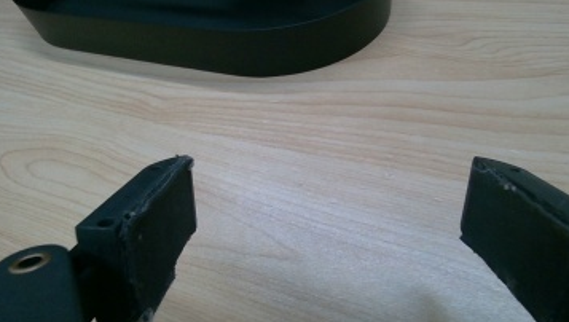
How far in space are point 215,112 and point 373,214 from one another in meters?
0.102

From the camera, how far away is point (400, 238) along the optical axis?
0.420 ft

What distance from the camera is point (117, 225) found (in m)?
0.064

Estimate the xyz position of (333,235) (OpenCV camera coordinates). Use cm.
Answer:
(1.9, 2.9, 13.3)

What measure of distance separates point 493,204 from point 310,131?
10.1 cm

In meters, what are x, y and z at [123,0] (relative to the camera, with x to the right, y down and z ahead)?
(-0.135, -0.135, 0.297)

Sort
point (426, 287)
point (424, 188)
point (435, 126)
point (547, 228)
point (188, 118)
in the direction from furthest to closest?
point (188, 118) > point (435, 126) > point (424, 188) > point (426, 287) > point (547, 228)

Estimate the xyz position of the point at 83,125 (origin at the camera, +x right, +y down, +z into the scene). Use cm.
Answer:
(-11.3, -2.0, 20.0)

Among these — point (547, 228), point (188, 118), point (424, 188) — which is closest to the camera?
point (547, 228)

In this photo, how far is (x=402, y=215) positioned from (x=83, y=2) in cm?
32.2

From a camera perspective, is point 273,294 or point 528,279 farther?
point 273,294

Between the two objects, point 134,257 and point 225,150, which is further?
point 225,150

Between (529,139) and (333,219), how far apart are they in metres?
0.095

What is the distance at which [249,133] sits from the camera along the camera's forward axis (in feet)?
0.579

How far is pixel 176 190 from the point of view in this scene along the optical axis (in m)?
0.087

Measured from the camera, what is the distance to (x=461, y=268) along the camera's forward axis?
11.7cm

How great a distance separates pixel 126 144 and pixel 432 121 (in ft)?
0.508

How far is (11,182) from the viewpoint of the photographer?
0.179 meters

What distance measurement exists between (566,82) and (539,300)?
149 mm

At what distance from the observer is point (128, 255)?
0.066 m

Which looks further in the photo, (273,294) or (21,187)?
(21,187)

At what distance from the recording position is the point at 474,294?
0.111 metres

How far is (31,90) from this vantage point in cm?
23.3
